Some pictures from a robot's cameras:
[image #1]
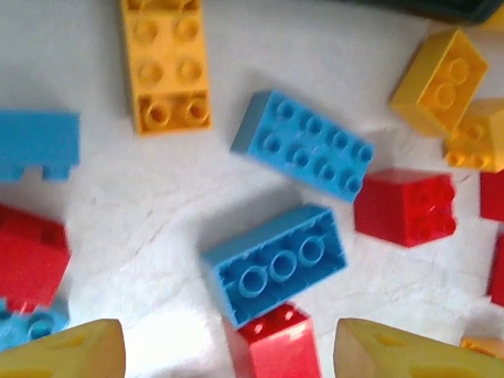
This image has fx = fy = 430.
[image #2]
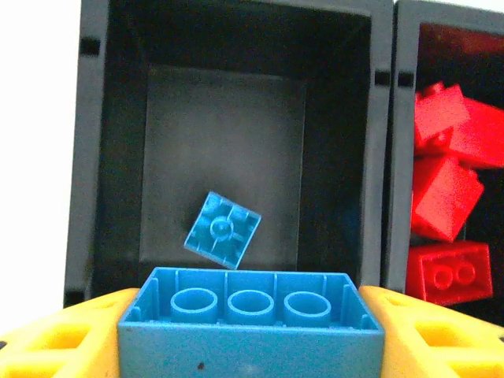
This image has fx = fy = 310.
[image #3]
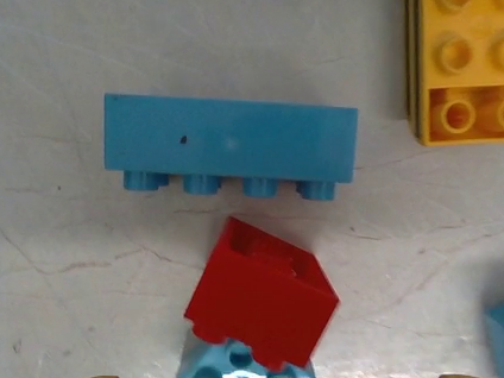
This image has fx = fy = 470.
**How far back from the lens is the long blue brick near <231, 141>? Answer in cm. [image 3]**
~11.9 cm

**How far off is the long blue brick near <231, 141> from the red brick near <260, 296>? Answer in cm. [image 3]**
~4.0 cm

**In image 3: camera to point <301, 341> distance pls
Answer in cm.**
~10.7 cm

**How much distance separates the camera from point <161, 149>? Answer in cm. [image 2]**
~18.6 cm

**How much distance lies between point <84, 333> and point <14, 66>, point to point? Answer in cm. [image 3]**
~8.8 cm

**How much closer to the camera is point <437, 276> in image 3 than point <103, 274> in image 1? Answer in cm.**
3.2 cm

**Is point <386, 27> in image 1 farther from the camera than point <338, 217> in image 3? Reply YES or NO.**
YES

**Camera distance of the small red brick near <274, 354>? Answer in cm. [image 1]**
~19.2 cm

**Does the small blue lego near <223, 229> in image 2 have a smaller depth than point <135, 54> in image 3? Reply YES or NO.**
NO

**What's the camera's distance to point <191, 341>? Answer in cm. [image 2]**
~7.4 cm

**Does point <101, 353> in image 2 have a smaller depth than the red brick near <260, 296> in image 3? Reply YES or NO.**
YES

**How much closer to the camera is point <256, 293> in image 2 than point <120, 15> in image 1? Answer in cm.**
8.2 cm

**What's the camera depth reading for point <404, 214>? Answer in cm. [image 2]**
~12.5 cm

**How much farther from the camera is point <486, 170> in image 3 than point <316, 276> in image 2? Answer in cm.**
5.4 cm

